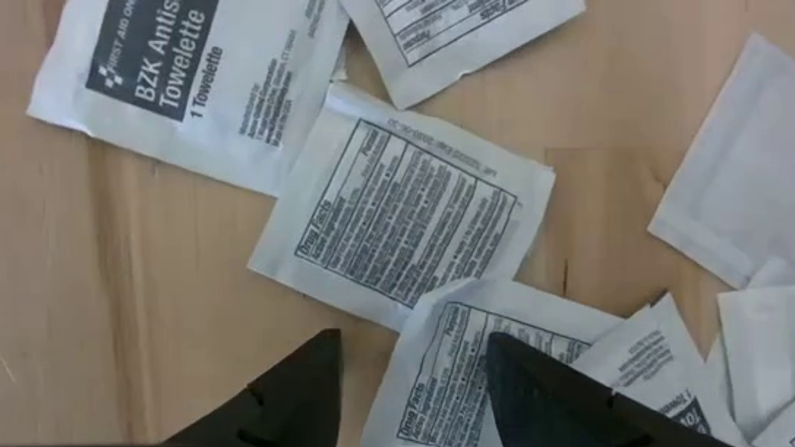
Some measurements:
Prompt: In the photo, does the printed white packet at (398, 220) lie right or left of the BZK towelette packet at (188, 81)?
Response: Right

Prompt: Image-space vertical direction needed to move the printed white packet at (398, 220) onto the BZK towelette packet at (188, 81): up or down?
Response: Up

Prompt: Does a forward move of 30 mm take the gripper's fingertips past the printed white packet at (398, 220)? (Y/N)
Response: Y

